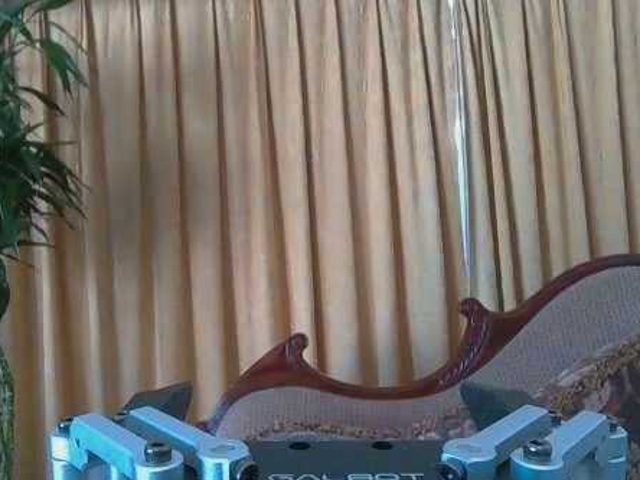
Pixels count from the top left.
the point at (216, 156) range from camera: 2367 millimeters
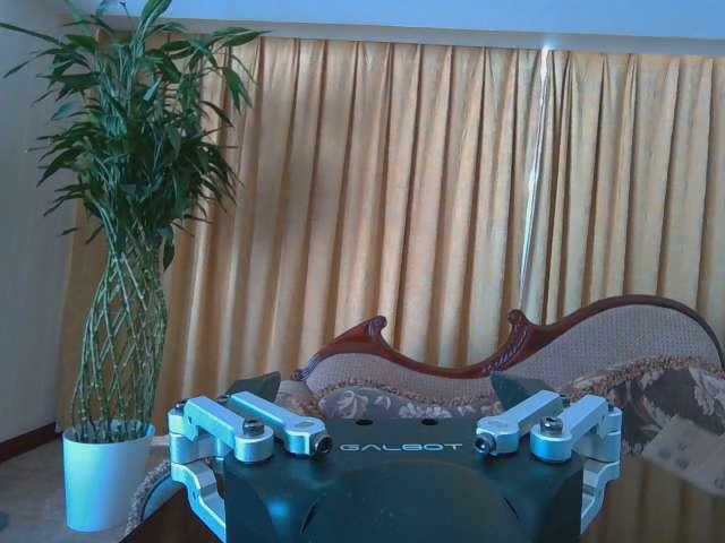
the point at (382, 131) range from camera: 2407 millimeters
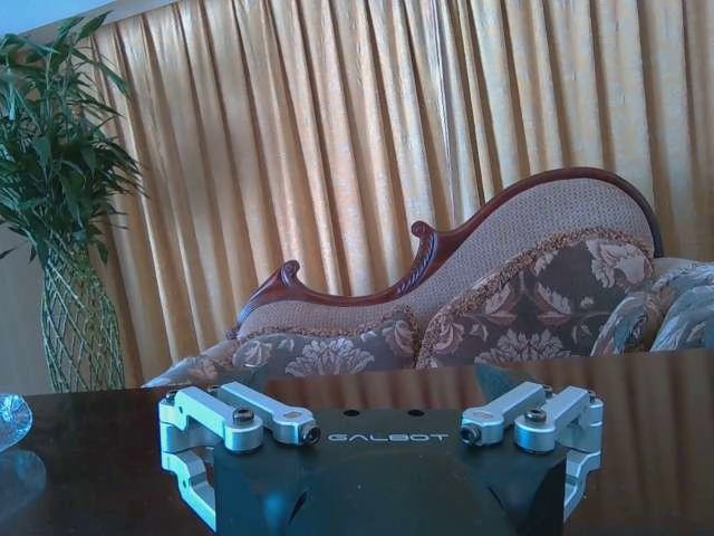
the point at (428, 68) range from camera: 2089 millimeters
